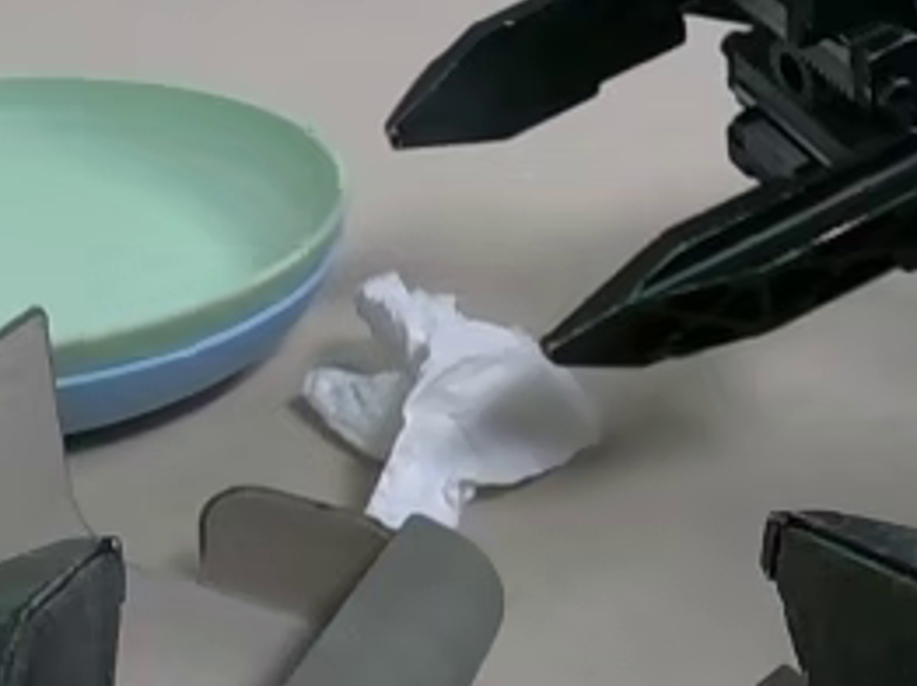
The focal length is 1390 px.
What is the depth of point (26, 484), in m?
0.230
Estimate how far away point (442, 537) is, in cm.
22.8
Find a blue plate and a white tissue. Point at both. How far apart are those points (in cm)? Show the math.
Blue plate: at (103, 397), depth ≈ 28.7 cm
White tissue: at (467, 411), depth ≈ 28.2 cm
Difference across the image ≈ 7.5 cm
Depth difference = 28.7 - 28.2 = 0.5 cm
Distance = √(difference across the image² + depth difference²) = √(7.5² + 0.5²) = 7.5 cm
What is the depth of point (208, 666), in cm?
22.7
